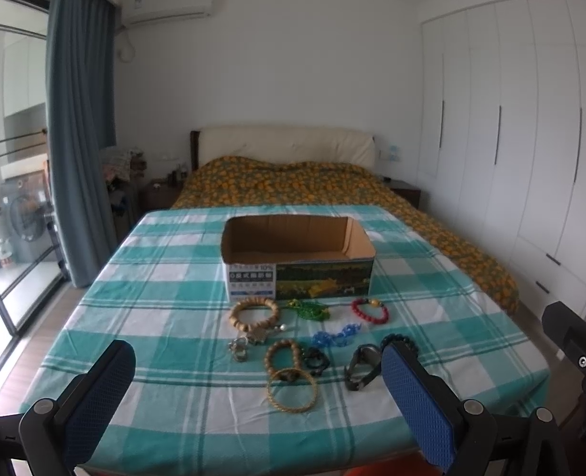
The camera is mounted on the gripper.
Prompt: What is the depth value of the spot at pixel (x=420, y=231)? (in cm)
Response: approx. 167 cm

Prompt: Estimate depth: the spot at pixel (x=443, y=350). (in cm)
Response: approx. 42 cm

Prompt: Length of the straight line joining the spot at pixel (x=433, y=205) and the spot at pixel (x=59, y=239)? (in cm)
Response: approx. 334 cm

Prompt: Find which of the spot at pixel (x=59, y=239) and the spot at pixel (x=433, y=205) lies farther from the camera.
Response: the spot at pixel (x=433, y=205)

Prompt: Tell me the distance between the camera and the spot at pixel (x=157, y=406). (in cm)
Response: approx. 30 cm

Prompt: Can you tell me whether the spot at pixel (x=430, y=425) or the spot at pixel (x=117, y=58) is closer to the camera?
Response: the spot at pixel (x=430, y=425)

